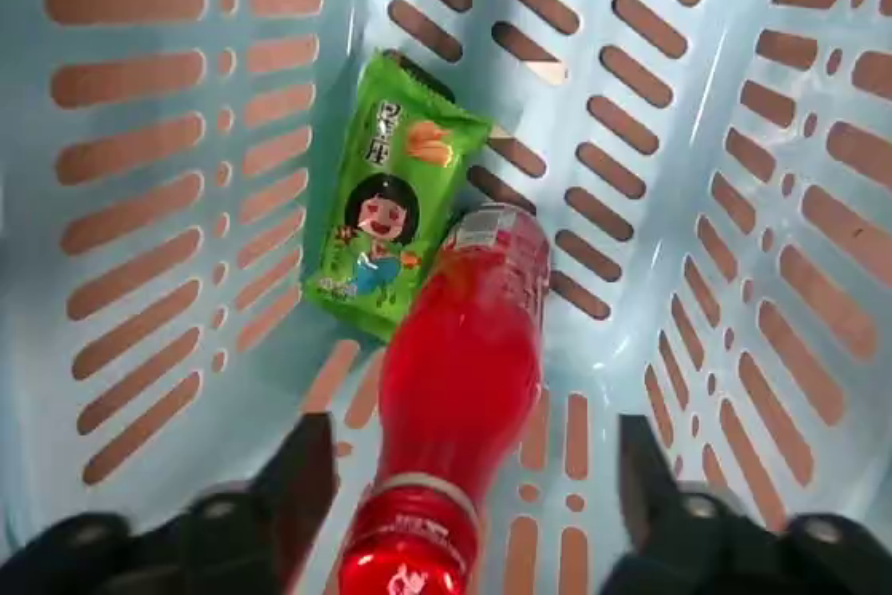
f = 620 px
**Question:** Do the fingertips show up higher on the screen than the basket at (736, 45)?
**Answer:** no

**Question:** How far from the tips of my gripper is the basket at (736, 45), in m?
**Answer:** 0.189 m

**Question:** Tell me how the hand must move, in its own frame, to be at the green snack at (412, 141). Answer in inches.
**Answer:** left by 1.3 in, up by 2.9 in, forward by 4.3 in

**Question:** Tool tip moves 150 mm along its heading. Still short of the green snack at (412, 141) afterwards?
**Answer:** no

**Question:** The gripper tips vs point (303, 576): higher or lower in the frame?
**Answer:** higher

